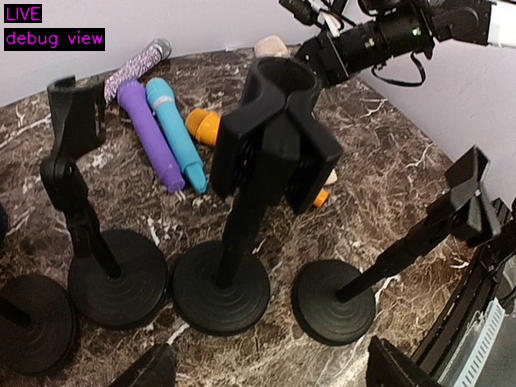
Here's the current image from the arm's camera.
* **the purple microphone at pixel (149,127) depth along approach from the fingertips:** 0.33 m
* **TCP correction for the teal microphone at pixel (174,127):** left: 0.13 m and up: 0.03 m
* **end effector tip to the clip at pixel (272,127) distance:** 0.09 m
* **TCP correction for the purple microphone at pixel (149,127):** left: 0.17 m and up: 0.03 m
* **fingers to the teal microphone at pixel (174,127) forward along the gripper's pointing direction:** 0.34 m
